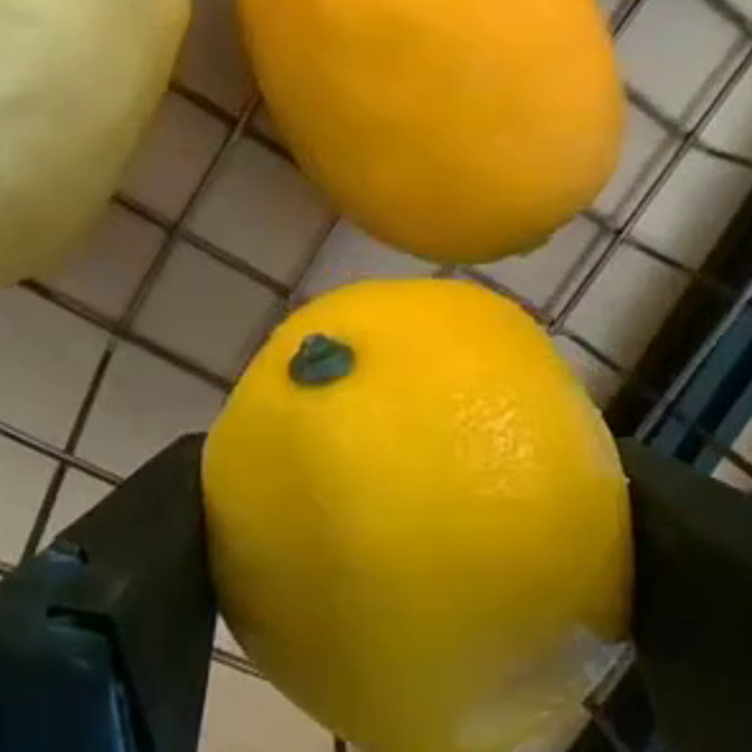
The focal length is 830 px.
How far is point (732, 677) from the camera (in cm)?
7.4
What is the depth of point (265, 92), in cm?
13.3
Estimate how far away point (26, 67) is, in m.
0.11
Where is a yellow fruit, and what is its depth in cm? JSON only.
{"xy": [412, 476], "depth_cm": 8.1}
